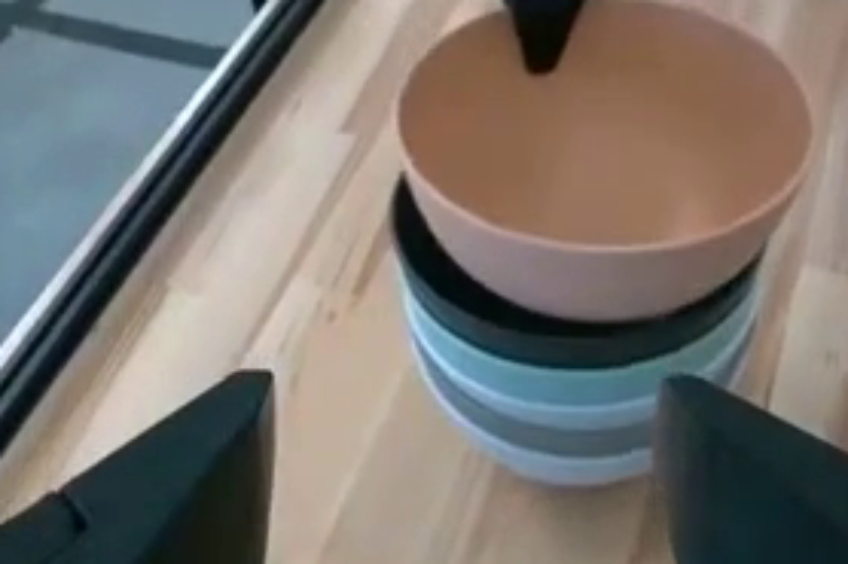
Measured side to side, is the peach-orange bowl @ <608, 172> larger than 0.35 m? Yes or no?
no
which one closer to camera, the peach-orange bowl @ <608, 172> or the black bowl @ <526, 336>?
the black bowl
